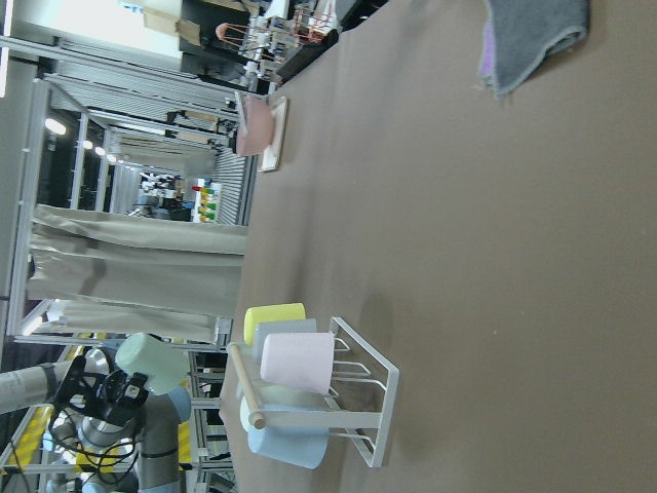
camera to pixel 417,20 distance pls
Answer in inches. 26.1
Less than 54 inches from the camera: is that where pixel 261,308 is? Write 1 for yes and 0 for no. 1
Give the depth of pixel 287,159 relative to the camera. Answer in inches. 52.2
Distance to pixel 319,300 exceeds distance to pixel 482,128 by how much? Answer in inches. 16.6
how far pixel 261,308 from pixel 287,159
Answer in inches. 27.6
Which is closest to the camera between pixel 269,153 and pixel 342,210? pixel 342,210
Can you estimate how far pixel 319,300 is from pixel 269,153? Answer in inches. 30.1
